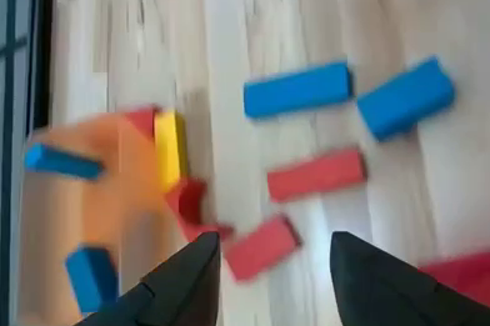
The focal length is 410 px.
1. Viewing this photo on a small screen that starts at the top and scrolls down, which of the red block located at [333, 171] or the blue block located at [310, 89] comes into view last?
the red block
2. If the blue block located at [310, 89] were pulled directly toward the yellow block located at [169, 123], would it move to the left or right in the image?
left
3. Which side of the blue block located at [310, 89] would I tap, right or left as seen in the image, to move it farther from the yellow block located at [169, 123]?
left
